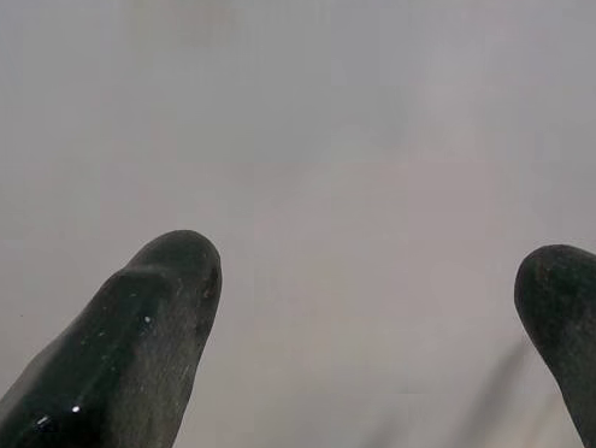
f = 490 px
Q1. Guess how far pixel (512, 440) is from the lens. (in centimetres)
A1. Approximately 36.5 cm.

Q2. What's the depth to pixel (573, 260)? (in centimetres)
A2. Approximately 8.5 cm.

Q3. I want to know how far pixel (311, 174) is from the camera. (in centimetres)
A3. Approximately 20.6 cm.

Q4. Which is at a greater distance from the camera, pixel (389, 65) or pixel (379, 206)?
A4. Pixel (379, 206).

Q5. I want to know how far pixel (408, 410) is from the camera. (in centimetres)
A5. Approximately 32.9 cm.

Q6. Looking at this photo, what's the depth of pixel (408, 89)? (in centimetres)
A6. Approximately 18.4 cm.

